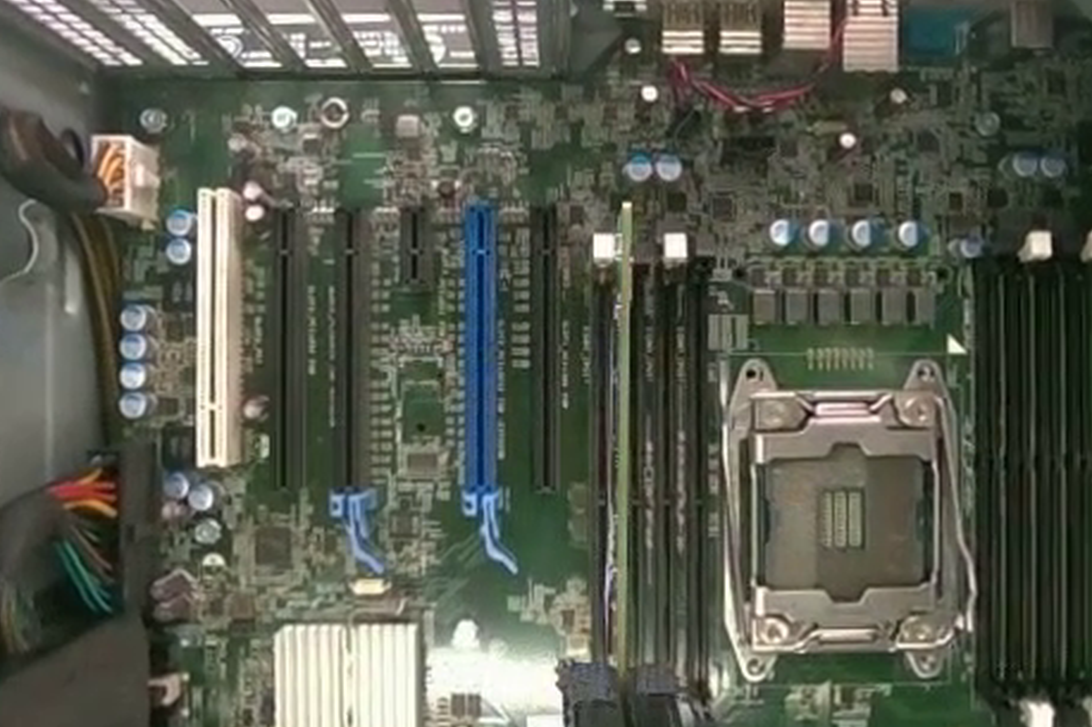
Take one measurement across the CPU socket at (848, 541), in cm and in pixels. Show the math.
Physical size ~ 8.3 cm
Edge pixels: (848, 392), (848, 649)
Size in the image = 649 - 392 = 257 px
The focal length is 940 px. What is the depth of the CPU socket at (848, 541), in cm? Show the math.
Depth = focal length * physical size / size in the image = 940 * 8.3 / 257 = 30.4 cm
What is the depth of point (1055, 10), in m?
0.293
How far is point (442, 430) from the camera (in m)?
0.305
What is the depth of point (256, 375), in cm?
30.3
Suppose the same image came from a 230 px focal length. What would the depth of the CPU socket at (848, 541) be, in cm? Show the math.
Depth = focal length * physical size / size in the image = 230 * 8.3 / 257 = 7.4 cm
